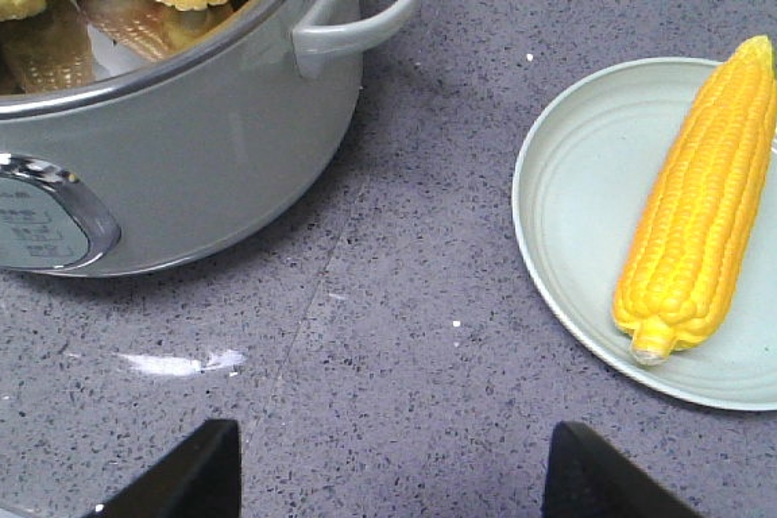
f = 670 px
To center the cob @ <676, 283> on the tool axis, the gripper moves 12.2 cm right and 2.6 cm down.
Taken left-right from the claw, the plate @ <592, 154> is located 10.9 cm right.
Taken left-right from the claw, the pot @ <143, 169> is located 9.3 cm left.
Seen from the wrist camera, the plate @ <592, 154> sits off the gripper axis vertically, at 1.5 cm up.
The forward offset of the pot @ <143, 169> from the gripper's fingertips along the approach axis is 14.9 cm.
